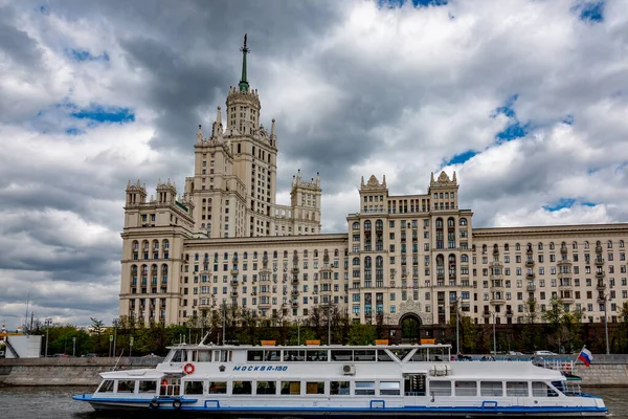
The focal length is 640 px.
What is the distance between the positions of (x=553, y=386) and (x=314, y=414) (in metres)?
18.6

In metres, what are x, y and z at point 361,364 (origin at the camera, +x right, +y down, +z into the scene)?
(3.86, 12.50, 51.44)

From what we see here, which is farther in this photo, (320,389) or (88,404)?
(88,404)

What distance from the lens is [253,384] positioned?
51188mm

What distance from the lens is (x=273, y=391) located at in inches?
2013

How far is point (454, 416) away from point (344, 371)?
358 inches

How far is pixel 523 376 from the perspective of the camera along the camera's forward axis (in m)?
49.1

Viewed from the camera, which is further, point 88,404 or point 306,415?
point 88,404

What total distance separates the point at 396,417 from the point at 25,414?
1223 inches

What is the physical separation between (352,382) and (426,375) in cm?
587

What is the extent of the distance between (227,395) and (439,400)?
660 inches

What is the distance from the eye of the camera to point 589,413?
47.7 metres

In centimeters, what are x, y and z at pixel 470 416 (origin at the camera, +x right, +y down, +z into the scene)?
(1204, 1590, 4888)

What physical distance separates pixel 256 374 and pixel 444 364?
15113mm

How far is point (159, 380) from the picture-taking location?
52.1 meters

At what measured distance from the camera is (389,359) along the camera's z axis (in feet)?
170

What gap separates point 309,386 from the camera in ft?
167

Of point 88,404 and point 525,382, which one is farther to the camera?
point 88,404

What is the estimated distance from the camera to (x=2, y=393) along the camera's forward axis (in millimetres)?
74938

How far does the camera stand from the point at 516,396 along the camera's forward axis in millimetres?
48844

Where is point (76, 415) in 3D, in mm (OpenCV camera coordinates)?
(-19918, 17280, 53375)
